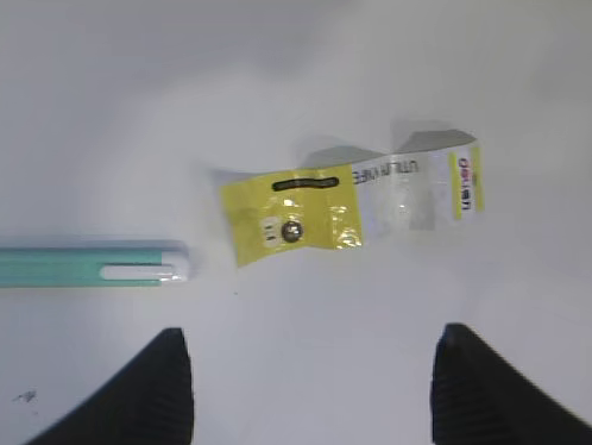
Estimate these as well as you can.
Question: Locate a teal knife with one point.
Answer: (54, 264)

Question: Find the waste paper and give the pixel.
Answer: (350, 211)

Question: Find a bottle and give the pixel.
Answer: I can't see the bottle here.

